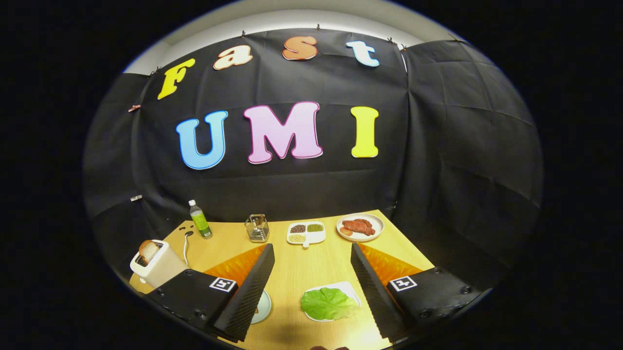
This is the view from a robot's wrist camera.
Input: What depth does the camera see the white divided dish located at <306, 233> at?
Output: 619 mm
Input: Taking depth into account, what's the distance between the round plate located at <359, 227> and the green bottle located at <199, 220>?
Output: 703 mm
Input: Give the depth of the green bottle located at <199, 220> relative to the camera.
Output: 558 mm
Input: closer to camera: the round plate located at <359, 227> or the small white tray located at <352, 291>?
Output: The small white tray
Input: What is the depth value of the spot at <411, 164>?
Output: 870 mm
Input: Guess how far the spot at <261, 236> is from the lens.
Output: 589 mm
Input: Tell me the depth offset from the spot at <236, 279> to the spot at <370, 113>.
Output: 675 mm
